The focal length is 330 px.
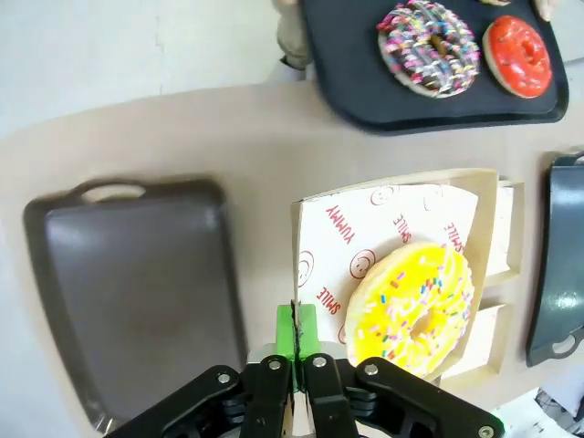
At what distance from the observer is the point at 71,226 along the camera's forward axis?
362mm

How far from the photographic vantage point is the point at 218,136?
36.8 cm

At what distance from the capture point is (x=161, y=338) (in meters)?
0.398

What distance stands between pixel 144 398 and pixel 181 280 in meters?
0.211

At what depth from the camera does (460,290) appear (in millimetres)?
183

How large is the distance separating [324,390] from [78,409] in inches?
21.82

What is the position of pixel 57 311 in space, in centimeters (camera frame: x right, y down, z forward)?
(-33.1, 12.5, 37.4)

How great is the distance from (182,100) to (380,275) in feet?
1.023

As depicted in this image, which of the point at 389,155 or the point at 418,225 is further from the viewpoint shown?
the point at 389,155

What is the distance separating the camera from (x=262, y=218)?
38.8 centimetres

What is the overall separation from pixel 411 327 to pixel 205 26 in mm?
1299

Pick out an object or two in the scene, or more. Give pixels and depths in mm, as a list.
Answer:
- box (393, 211): 160 mm
- yellow donut (411, 307): 175 mm

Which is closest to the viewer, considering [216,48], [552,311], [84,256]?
[84,256]

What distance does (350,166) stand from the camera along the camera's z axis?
0.389 meters

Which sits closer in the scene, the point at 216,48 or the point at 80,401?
the point at 80,401

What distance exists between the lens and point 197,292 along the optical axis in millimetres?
392

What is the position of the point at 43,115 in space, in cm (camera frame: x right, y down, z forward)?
(-105.3, -45.9, 106.8)

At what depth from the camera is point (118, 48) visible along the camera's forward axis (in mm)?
1072
